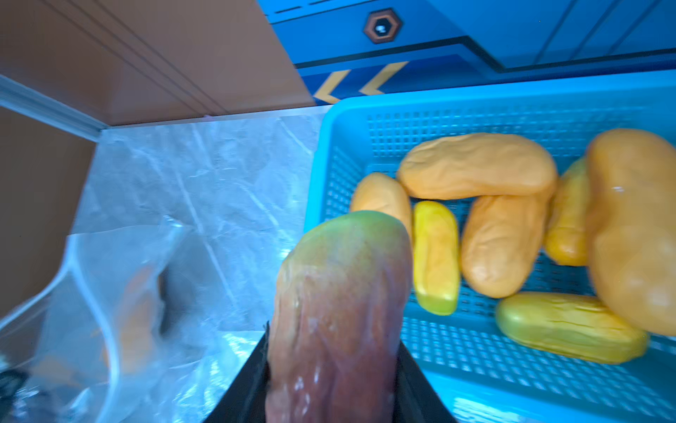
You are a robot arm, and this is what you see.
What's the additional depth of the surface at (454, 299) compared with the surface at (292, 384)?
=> 0.194 m
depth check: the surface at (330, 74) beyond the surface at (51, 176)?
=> no
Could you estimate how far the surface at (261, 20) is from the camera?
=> 0.293 m
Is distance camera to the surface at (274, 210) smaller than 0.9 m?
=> yes
